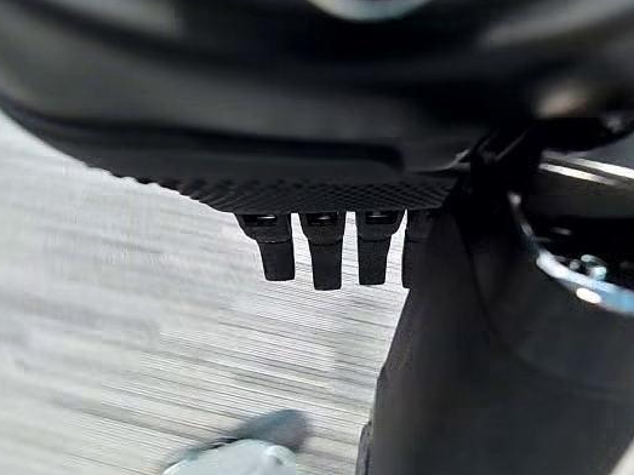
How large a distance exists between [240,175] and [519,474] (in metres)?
0.077

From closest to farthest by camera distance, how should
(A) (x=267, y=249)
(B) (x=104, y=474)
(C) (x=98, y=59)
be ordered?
(C) (x=98, y=59) → (A) (x=267, y=249) → (B) (x=104, y=474)

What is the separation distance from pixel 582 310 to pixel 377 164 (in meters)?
0.039

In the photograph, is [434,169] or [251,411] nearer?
[434,169]

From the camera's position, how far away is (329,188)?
0.272ft

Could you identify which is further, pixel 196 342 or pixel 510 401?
pixel 196 342

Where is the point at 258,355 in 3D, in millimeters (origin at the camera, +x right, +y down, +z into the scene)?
(-86, 176, 552)

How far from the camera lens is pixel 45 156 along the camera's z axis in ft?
2.022

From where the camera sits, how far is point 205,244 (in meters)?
0.589

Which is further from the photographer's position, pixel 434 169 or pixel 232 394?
pixel 232 394

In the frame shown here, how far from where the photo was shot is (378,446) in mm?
93

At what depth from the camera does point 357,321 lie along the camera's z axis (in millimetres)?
566

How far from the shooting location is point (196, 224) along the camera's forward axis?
0.596 metres

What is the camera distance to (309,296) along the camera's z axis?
0.572 metres

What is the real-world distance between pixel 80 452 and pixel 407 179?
646mm

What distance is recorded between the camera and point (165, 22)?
4.7 cm

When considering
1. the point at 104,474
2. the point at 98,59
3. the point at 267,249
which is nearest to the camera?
the point at 98,59

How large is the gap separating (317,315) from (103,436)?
1.097 ft

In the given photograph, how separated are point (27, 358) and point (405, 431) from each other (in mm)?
647

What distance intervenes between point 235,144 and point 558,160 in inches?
1.92

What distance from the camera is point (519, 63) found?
0.046 meters

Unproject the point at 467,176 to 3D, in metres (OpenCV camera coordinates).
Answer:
(0.027, -0.011, 0.065)

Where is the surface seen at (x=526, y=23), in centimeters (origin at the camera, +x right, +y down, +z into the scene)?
(2.5, -2.6, 4.3)
